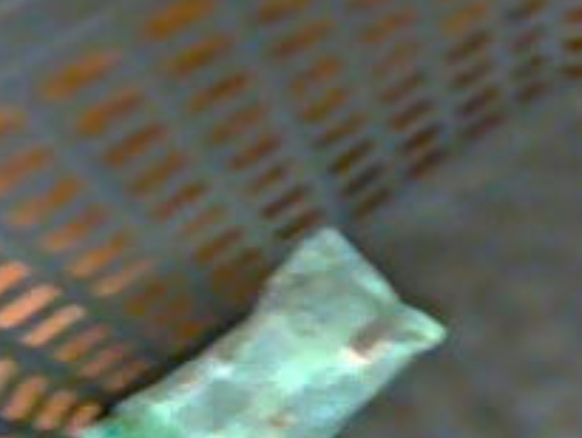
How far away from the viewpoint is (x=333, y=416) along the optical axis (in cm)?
44.8

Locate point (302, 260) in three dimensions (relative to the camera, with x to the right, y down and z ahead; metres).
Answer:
(0.007, 0.020, 0.475)

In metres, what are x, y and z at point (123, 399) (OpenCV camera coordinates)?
(-0.077, 0.087, 0.487)

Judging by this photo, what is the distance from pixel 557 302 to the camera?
459mm

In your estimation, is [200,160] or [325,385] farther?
[325,385]

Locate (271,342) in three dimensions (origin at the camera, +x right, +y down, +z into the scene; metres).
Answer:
(-0.007, 0.058, 0.456)

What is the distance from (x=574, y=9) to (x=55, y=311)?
272 millimetres

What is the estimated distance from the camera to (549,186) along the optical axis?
48.2cm

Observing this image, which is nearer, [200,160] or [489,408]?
[200,160]

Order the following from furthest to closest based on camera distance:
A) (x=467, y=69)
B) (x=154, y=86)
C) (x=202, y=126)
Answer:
1. (x=467, y=69)
2. (x=202, y=126)
3. (x=154, y=86)

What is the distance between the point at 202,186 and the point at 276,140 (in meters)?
0.035

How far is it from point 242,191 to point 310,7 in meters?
0.096

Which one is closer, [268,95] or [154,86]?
[154,86]

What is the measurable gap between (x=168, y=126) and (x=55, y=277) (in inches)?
3.08

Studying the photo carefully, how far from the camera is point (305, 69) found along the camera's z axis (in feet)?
1.240

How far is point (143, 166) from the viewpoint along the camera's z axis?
373 mm

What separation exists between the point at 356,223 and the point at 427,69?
0.328ft

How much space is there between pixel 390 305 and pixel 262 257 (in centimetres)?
6.7

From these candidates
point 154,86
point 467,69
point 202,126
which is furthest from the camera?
point 467,69

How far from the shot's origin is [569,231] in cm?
47.1

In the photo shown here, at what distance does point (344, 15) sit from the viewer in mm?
366

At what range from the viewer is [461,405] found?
453 mm

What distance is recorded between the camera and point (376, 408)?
463 millimetres
